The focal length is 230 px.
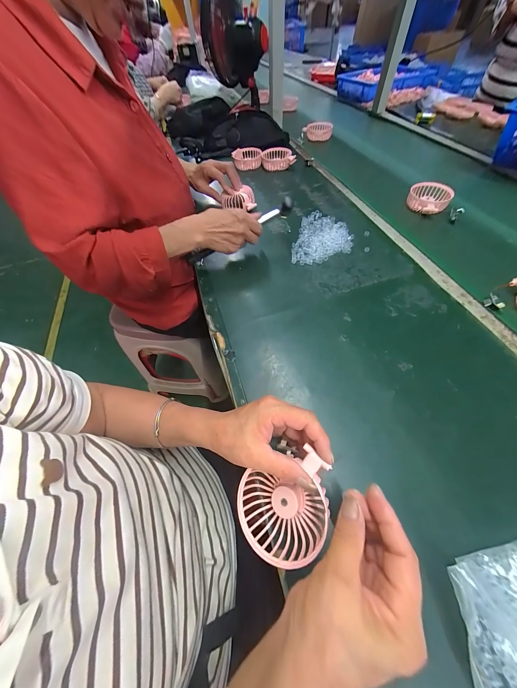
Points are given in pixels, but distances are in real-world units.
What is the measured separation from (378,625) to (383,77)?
5.109ft

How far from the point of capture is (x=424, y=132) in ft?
2.663

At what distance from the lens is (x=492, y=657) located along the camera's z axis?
0.609ft

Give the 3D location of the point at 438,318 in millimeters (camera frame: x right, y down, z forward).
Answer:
(289, -41, 363)

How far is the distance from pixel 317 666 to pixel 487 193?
105.7 cm

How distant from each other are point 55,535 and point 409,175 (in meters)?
1.231

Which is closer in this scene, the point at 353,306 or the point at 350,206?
the point at 353,306

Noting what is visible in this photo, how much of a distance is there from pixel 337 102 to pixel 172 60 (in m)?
1.535

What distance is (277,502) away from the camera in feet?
0.736

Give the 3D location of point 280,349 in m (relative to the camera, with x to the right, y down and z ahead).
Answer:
(0.036, 0.009, 0.371)

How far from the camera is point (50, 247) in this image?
0.332 metres

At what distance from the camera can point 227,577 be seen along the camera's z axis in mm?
278

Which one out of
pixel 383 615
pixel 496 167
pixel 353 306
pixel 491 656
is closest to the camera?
pixel 383 615

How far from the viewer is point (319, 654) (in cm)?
13.0

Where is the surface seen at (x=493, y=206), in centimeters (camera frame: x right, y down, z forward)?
(69.9, -41.0, 67.2)

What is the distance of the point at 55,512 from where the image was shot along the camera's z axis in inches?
5.96

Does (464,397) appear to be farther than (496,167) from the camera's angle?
No

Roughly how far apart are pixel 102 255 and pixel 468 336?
59.0 cm

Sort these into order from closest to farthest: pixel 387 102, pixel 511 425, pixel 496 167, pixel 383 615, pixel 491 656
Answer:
pixel 383 615
pixel 491 656
pixel 511 425
pixel 496 167
pixel 387 102

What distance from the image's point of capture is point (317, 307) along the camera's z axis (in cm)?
39.9

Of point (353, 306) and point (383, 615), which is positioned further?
point (353, 306)

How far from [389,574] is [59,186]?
55.4 cm

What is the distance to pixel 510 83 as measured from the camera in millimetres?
888
